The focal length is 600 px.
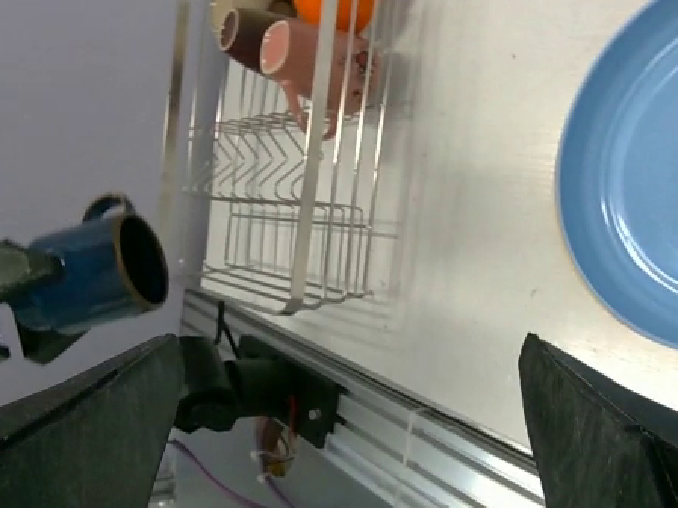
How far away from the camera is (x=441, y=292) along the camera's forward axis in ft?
1.605

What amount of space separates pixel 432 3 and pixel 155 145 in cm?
46.6

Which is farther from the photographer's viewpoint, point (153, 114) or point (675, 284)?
point (153, 114)

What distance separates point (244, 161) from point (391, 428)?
409mm

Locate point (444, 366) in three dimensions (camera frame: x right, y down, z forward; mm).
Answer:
(87, 93, 480)

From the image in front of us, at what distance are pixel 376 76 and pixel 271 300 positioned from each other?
29.2 centimetres

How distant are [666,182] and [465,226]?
0.555ft

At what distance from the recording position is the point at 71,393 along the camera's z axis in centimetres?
10.3

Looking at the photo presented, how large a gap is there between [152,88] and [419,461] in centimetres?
61.1

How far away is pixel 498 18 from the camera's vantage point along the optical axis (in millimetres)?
460

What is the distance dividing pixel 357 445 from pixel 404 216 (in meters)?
0.222

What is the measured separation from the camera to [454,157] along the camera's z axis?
0.487 meters

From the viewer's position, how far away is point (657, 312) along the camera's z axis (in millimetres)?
319

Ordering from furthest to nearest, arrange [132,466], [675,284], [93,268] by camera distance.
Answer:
[93,268], [675,284], [132,466]

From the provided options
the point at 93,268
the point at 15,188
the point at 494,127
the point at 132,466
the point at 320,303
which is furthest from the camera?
the point at 15,188

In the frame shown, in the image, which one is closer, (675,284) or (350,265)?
(675,284)

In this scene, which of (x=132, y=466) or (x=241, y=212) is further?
(x=241, y=212)

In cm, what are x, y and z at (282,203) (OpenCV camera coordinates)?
(-6.3, -5.6, 67.3)

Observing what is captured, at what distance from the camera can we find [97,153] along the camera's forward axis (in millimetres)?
798

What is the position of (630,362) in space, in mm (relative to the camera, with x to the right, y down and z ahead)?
(181, 67, 356)

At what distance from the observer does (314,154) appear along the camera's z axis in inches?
18.36

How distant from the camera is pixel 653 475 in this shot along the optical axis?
75mm

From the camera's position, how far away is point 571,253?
1.175 ft
